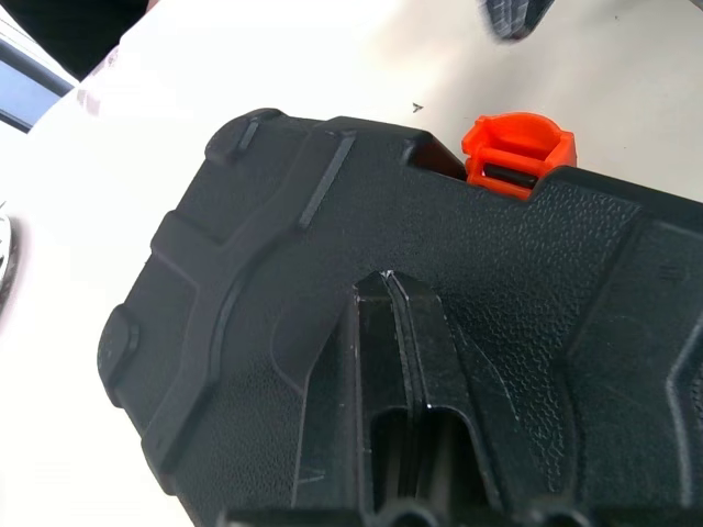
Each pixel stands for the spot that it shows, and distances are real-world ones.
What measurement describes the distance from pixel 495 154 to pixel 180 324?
4.33 inches

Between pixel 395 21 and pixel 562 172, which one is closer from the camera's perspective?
pixel 562 172

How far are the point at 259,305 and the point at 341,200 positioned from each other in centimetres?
3.8

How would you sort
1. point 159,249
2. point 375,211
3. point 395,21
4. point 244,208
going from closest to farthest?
point 375,211 → point 244,208 → point 159,249 → point 395,21

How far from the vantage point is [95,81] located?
0.399 meters

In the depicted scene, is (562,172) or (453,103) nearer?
(562,172)

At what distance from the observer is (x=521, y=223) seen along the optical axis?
3.73 inches

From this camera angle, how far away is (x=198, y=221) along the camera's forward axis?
161 mm

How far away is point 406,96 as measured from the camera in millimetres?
198

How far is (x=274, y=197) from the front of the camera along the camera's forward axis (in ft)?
0.459

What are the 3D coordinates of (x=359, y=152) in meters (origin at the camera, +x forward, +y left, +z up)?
(0.129, -0.003, 0.034)

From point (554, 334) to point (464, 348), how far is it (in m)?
0.025

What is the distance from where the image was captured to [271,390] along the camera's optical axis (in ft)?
0.368

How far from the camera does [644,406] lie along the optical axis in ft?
0.247

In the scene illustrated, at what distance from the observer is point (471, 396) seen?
62mm

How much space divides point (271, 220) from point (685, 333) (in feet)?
0.344

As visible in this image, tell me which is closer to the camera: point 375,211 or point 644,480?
point 644,480

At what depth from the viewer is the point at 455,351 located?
0.228 feet

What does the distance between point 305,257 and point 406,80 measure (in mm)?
122

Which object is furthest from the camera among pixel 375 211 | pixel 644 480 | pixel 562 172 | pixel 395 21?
pixel 395 21

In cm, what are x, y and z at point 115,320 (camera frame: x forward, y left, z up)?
(18.1, 9.9, -2.3)

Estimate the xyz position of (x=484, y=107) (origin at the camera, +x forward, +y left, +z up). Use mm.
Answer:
(172, -53, 63)

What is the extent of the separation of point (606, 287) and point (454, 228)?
0.035 metres
